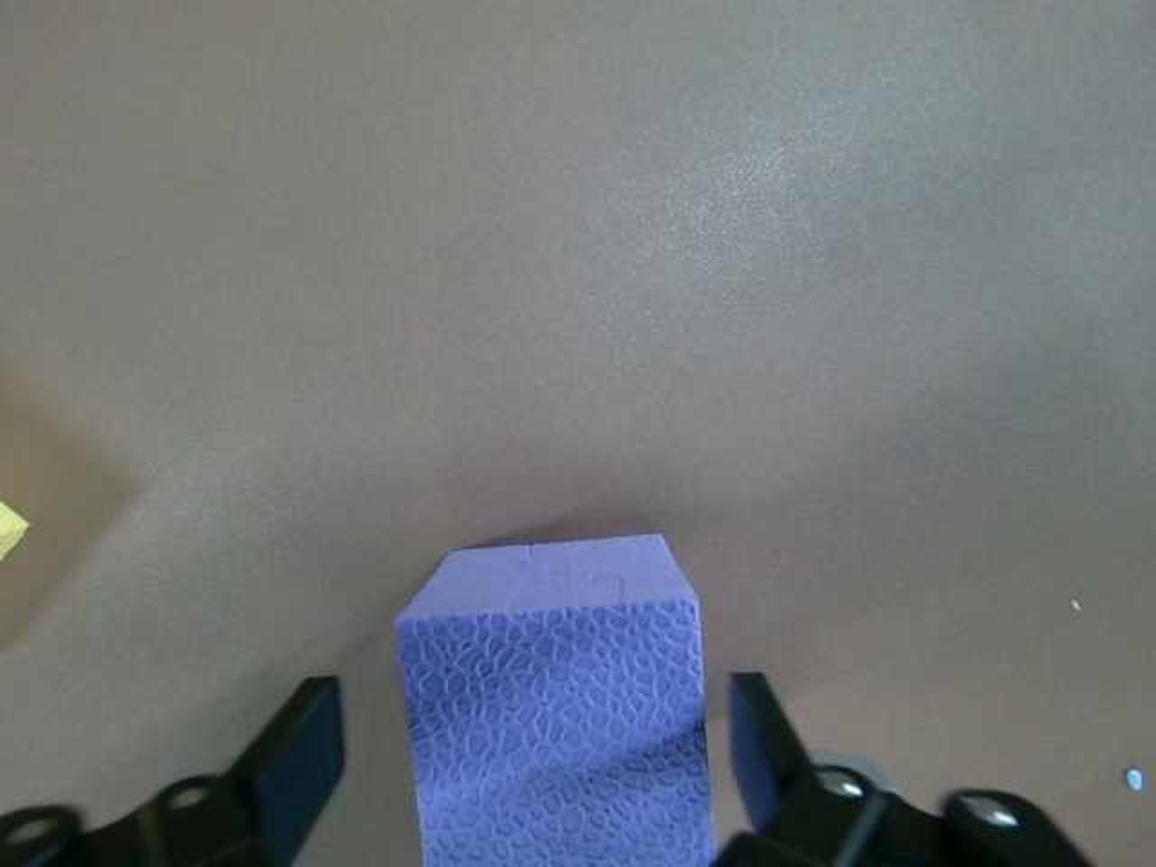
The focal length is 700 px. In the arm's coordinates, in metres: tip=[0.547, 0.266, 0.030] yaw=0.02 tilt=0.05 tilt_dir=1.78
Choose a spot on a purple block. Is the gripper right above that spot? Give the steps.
Purple block: pixel (551, 658)
Spot straight below the gripper: (536, 690)
Offset right in the image ≈ 0.005 m
Offset up in the image ≈ 0.019 m
Image right, in the arm's axes = (cos(yaw), sin(yaw)) = (cos(0.02), sin(0.02)) = (1.000, 0.020)
Image up, in the arm's axes = (-sin(yaw), cos(yaw)) = (-0.020, 1.000)
Move = offset right × image right + offset up × image up = 0.005 × (1.000, 0.020) + 0.019 × (-0.020, 1.000) = (0.005, 0.019) m
New position = tip + move = (0.547, 0.266) + (0.005, 0.019) = (0.552, 0.285) m
Length of the move = √(0.005² + 0.019²) = 0.01965 m
Lined up (within 0.02 m)? 0.01965 < 0.02, so yes
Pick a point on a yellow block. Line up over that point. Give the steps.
Yellow block: pixel (13, 524)
Spot straight below the gripper: (536, 690)
Offset right in the image ≈ -0.145 m
Offset up in the image ≈ 0.036 m
Image right, in the arm's axes = (cos(yaw), sin(yaw)) = (cos(0.02), sin(0.02)) = (1.000, 0.020)
Image up, in the arm's axes = (-sin(yaw), cos(yaw)) = (-0.020, 1.000)
Move = offset right × image right + offset up × image up = -0.145 × (1.000, 0.020) + 0.036 × (-0.020, 1.000) = (-0.146, 0.033) m
New position = tip + move = (0.547, 0.266) + (-0.146, 0.033) = (0.401, 0.299) m
Length of the move = √((-0.146)² + 0.033²) = 0.150 m
Lined up already (within 0.02 m)? 0.150 ≥ 0.02, so no
